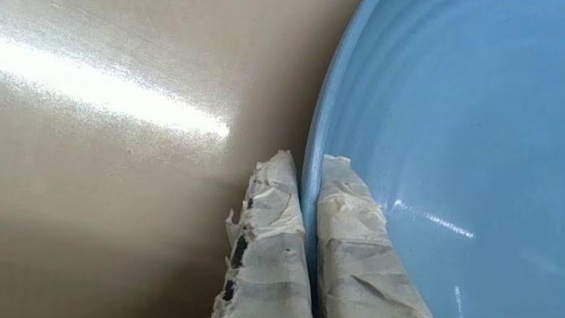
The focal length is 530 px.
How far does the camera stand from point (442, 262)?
0.559 feet

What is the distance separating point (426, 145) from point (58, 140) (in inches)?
4.32

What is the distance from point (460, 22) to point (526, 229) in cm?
7.2

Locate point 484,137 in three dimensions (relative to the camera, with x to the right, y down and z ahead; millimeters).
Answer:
(66, -6, 178)

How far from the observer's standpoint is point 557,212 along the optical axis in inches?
7.29

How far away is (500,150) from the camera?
0.179m

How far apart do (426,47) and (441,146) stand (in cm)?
3.1

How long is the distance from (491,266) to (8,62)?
159 millimetres

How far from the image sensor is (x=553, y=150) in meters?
0.186

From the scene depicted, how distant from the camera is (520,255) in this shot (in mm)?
180

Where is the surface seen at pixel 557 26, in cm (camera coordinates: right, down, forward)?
(9.2, -4.4, 18.6)

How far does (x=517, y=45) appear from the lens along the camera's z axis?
0.181 meters

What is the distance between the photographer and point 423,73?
0.554ft

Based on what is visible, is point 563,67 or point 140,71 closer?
point 140,71

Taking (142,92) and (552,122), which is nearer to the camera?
(142,92)

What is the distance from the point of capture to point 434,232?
0.559 feet

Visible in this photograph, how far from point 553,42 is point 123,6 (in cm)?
14.0

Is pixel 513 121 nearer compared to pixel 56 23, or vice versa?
pixel 56 23

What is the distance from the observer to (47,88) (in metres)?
0.147

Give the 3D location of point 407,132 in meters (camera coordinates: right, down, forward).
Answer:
(0.039, -0.008, 0.168)
